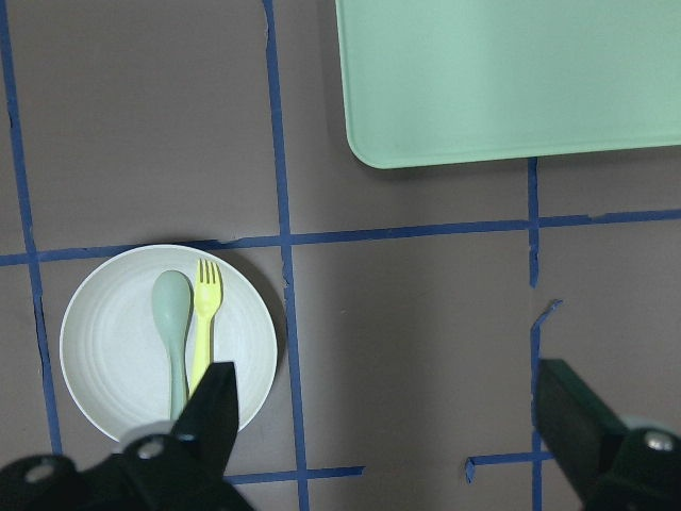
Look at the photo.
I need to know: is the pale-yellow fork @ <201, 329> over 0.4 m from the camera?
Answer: yes
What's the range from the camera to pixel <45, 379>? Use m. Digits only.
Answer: 0.486
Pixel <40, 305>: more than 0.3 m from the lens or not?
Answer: yes
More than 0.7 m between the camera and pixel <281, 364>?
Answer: no
